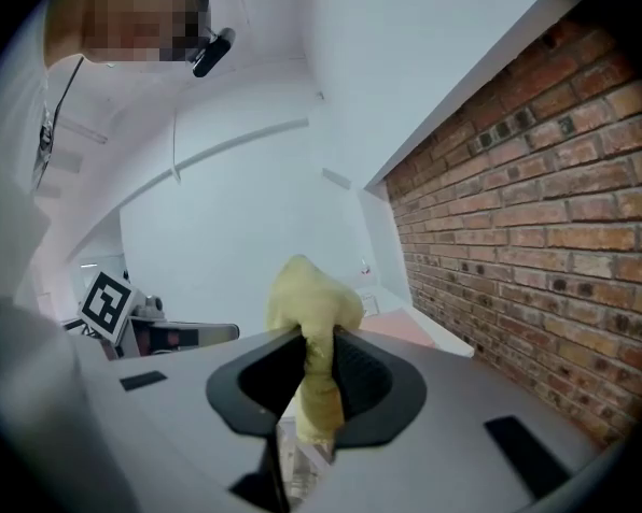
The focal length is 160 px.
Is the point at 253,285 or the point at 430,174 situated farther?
the point at 253,285

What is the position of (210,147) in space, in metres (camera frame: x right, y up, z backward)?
(-0.943, 0.922, -1.052)

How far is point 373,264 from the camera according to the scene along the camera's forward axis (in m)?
1.07

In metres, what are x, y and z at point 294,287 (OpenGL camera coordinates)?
(-0.019, -0.023, -0.115)

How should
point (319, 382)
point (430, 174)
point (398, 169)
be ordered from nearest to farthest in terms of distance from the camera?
point (319, 382) → point (430, 174) → point (398, 169)

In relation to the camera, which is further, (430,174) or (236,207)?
(236,207)

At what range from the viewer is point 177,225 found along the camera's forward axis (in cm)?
114.1

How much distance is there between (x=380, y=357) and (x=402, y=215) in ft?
3.37

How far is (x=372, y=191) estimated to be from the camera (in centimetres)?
103.2

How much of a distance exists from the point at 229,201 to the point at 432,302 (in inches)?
61.70

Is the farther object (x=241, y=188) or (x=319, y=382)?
(x=241, y=188)

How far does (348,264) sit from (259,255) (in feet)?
2.21

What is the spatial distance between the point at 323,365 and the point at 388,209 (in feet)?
3.68

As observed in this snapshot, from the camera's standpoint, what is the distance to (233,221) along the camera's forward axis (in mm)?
1158

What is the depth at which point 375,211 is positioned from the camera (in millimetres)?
1045

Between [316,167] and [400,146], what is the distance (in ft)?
2.55

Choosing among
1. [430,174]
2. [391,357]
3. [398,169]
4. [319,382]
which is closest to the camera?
[391,357]

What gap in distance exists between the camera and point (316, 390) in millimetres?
99

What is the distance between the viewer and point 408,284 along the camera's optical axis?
1.07 metres

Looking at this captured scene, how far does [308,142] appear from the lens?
1.13 m

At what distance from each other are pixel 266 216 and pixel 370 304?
3.063 feet

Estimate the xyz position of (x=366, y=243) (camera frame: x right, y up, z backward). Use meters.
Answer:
(0.308, 0.085, -1.068)

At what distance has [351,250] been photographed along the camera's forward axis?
1.17 meters
